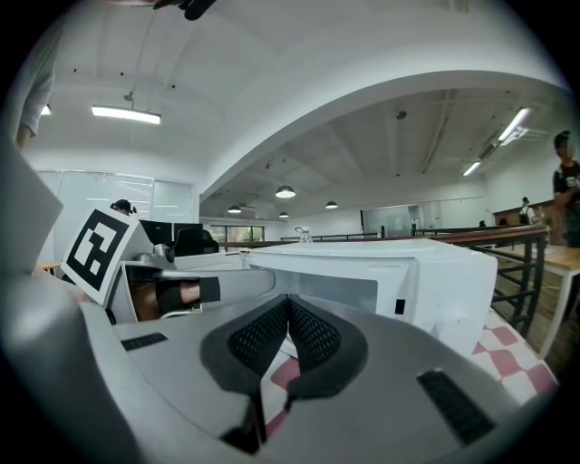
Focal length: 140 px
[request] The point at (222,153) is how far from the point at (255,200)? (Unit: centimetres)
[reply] 367.9
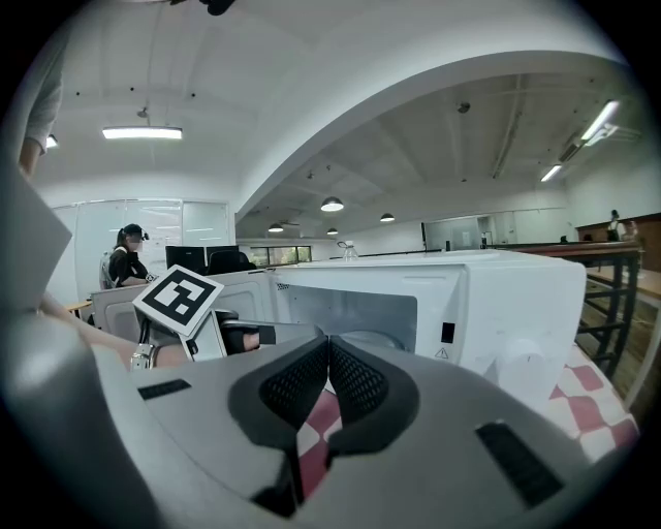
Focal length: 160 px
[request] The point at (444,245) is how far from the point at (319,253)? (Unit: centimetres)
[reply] 486.9
